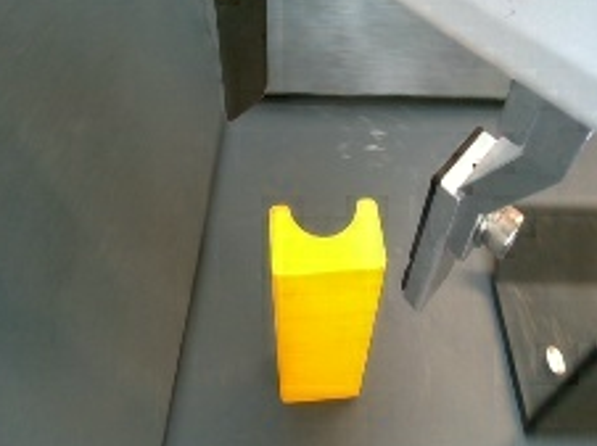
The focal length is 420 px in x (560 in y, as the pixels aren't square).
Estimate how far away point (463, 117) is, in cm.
36.7
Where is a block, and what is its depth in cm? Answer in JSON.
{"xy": [326, 291], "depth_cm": 17.8}
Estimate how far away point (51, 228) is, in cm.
21.4
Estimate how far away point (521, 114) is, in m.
0.088
